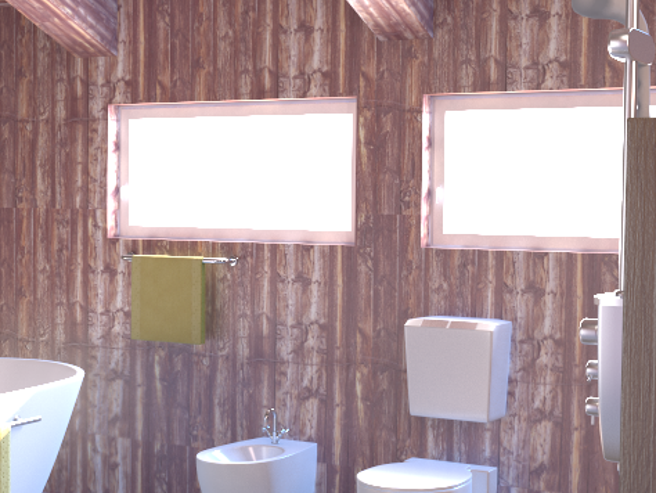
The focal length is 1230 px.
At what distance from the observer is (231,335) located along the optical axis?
5.14 m

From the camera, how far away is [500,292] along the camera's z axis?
4499 mm

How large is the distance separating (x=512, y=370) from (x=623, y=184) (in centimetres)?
232

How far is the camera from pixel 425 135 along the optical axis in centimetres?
467

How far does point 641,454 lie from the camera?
2111 millimetres

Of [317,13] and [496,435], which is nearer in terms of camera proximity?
[496,435]

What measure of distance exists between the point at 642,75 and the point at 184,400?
11.1 feet

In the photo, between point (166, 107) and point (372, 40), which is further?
point (166, 107)

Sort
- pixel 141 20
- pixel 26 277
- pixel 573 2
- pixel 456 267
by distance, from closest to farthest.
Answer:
pixel 573 2 < pixel 456 267 < pixel 141 20 < pixel 26 277

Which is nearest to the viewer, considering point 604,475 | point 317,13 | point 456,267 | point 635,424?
point 635,424

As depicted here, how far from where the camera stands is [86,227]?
18.2ft

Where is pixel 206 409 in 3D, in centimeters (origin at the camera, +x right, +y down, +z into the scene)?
(-51, 69, 522)

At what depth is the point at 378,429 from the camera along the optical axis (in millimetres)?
4783

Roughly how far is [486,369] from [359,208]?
87cm

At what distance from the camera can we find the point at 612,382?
221cm

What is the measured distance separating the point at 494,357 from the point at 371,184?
0.87 meters

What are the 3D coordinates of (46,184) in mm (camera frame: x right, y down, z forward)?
(-1264, -277, 5659)

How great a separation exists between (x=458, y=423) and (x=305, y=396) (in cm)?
69

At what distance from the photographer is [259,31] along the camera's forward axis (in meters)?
5.03

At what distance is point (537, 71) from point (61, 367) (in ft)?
7.48

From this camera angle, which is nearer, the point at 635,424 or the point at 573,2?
the point at 635,424

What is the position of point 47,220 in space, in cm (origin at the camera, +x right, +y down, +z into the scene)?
(-126, -11, 566)

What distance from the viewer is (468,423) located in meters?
4.58
